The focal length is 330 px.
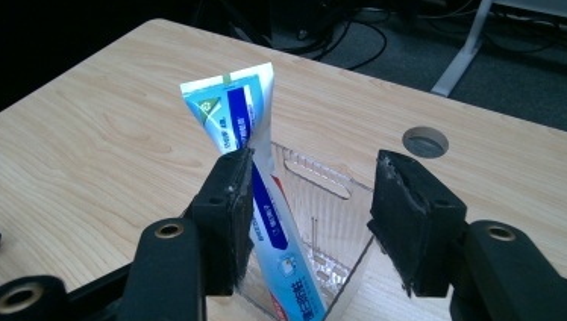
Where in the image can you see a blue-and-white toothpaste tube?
(260, 188)

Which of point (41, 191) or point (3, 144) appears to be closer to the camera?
point (41, 191)

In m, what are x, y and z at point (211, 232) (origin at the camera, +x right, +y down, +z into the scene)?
(-0.016, 0.016, 0.075)

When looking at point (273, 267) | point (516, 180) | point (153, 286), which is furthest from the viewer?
point (516, 180)

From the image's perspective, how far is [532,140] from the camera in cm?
35.8

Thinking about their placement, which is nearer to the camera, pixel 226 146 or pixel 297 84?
pixel 226 146

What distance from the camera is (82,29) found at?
88.2 centimetres

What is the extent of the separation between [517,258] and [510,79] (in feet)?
5.42

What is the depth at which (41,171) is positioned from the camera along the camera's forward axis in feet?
1.30

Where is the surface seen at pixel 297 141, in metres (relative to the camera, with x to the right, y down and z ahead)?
(0.017, -0.022, 0.391)

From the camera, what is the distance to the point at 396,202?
88 mm

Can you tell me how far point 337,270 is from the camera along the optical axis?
286mm

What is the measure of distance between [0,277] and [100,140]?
0.18 metres

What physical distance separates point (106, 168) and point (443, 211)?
0.40m

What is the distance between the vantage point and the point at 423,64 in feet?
4.92

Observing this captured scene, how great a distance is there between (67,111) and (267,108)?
400mm

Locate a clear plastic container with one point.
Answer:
(331, 233)

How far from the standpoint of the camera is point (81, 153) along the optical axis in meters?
0.41

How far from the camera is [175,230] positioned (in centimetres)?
7.2
